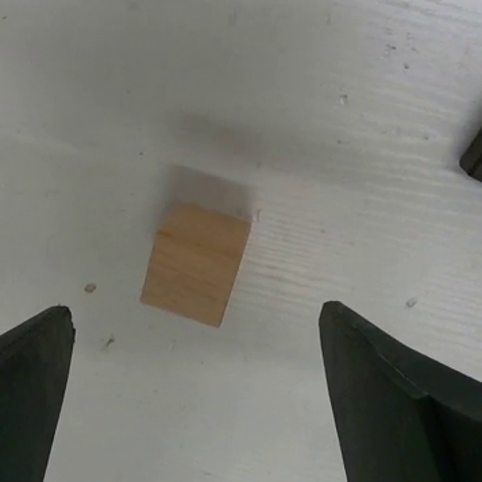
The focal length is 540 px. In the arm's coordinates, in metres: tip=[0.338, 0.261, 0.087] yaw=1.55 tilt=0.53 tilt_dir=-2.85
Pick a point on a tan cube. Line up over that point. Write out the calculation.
Tan cube: at (196, 263)
Where the gripper would land: (216, 267)
Offset right in the picture ≈ -0.007 m
Offset up in the picture ≈ 0.001 m
Picture right, in the arm's axes = (cos(yaw), sin(yaw)) = (cos(1.55), sin(1.55)) = (0.021, 1.000)
Picture up, in the arm's axes = (-sin(yaw), cos(yaw)) = (-1.000, 0.021)
Move = offset right × picture right + offset up × picture up = -0.007 × (0.021, 1.000) + 0.001 × (-1.000, 0.021) = (-0.001, -0.007) m
Target = tip + move = (0.338, 0.261) + (-0.001, -0.007) = (0.337, 0.254) m
Distance to move = √((-0.001)² + (-0.007)²) = 0.007 m
Lined up before the move (within 0.02 m)? 0.007 < 0.02, so yes
